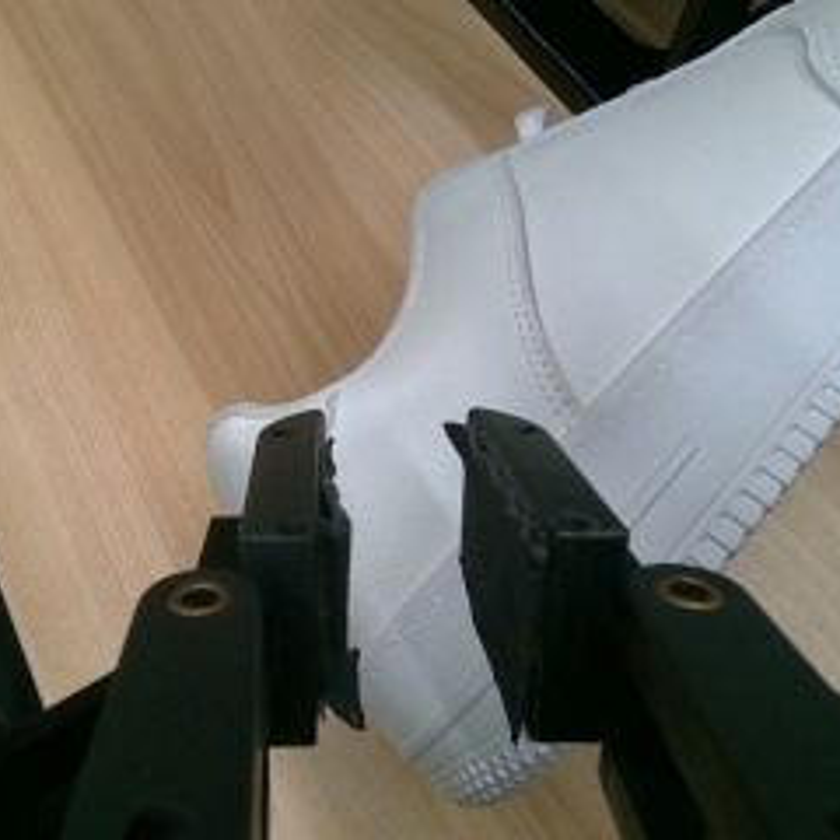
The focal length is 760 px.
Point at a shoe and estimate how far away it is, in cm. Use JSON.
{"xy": [684, 264], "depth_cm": 14.9}
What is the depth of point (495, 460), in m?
0.090
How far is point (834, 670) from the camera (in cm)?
19.7
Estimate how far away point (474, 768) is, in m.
0.139
